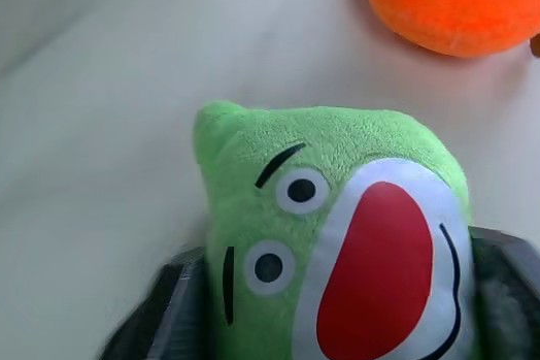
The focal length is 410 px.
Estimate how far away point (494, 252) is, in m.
0.079
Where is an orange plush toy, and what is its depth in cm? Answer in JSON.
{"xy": [462, 11], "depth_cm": 13.5}
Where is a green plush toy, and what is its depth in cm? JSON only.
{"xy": [340, 255], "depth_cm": 7.4}
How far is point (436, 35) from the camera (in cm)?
14.5
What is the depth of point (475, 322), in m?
0.079
